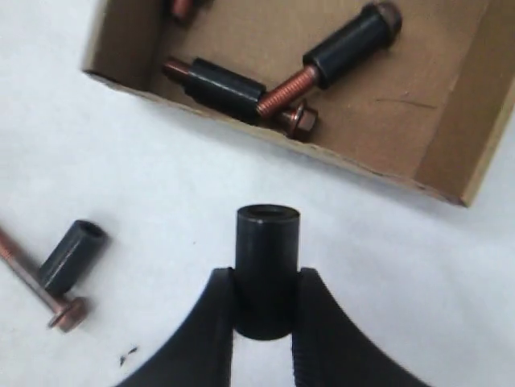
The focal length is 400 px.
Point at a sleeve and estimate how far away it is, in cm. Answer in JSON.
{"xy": [266, 238], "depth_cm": 10.6}
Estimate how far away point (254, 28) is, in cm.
19.8
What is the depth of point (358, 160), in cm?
20.7
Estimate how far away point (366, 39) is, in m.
0.182
